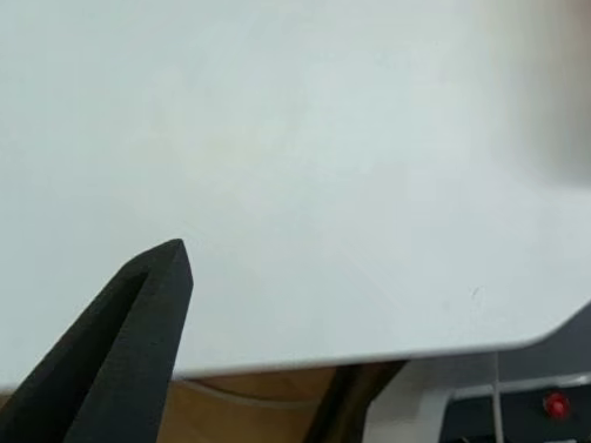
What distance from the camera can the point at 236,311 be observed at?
0.365m

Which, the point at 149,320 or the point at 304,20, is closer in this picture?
the point at 149,320

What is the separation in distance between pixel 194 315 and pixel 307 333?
53 mm

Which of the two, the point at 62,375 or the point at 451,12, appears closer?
the point at 62,375

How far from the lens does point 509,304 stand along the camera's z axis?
37.0 cm

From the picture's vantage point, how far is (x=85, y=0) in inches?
14.79

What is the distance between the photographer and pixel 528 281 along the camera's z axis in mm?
372

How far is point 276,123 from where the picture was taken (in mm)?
375

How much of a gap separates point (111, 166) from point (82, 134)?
0.019m

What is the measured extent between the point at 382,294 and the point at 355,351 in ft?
0.102

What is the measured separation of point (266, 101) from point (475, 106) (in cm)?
10.4

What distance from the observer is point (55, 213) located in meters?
0.365

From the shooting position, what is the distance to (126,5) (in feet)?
1.235

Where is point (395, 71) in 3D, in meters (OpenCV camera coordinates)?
(0.051, -0.074, 0.380)

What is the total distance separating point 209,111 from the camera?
0.374 m

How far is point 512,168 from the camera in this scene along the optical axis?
14.89 inches

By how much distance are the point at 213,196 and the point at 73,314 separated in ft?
0.270

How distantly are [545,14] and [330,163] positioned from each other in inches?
5.42

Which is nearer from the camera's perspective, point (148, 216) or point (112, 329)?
point (112, 329)

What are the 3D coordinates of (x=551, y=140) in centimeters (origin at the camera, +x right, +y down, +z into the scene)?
(13.2, -4.2, 38.1)

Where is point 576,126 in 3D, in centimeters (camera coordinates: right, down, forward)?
(14.6, -5.0, 38.2)
